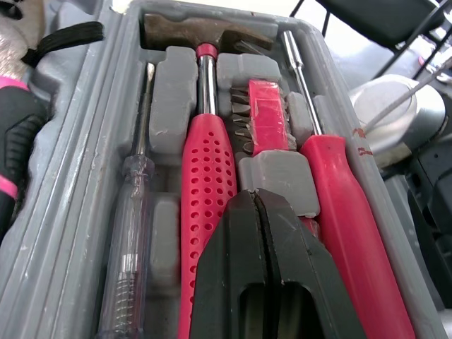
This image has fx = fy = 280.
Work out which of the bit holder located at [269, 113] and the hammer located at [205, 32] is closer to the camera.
bit holder
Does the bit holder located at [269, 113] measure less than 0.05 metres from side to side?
yes
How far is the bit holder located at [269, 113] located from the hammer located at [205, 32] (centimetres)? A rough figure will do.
6
